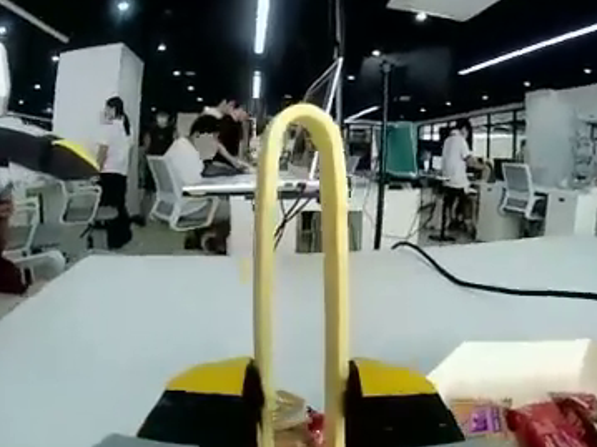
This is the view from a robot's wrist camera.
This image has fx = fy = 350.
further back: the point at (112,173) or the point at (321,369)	The point at (112,173)
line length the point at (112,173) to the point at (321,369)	372 cm
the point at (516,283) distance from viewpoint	43 cm
